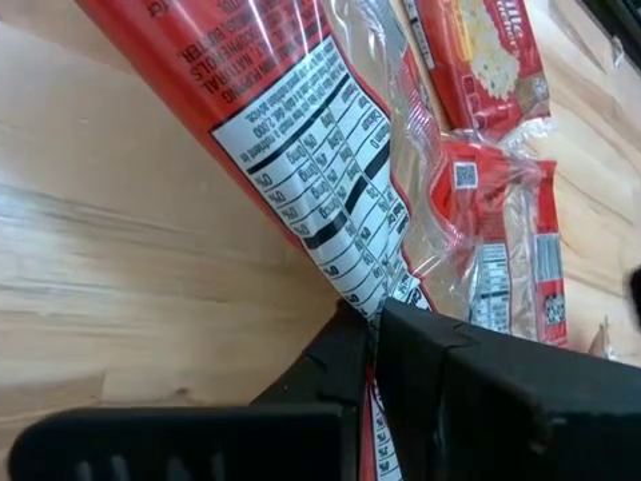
Input: Is the surface at (38, 107) at a shallower depth than the flat red popcorn packet at (295, 147)?
Output: nope
Input: Does the camera see the surface at (390, 418) from a shorter distance than the surface at (80, 36)?
Output: yep
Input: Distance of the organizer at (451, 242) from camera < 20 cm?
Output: not visible
Input: What depth does the camera see the surface at (6, 409) at? Answer in centimetres.
Output: 10.8 cm
